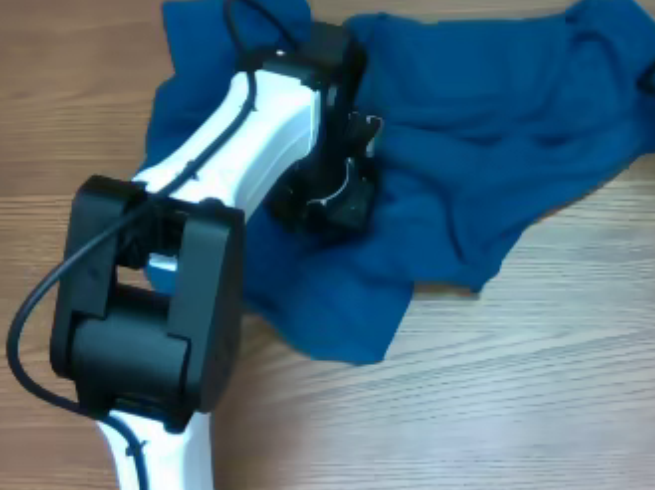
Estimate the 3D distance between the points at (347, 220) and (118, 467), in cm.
31.7
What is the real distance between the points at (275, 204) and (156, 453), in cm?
32.3
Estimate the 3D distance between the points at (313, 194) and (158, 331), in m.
0.30
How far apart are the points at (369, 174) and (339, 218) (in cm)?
5.3
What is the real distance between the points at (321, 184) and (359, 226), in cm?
6.0
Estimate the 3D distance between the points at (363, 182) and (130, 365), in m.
0.37
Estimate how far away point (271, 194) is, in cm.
84.7
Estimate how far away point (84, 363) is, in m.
0.51
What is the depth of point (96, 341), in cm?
51.0
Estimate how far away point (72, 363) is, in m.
0.52
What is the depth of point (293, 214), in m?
0.83
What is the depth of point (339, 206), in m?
0.83
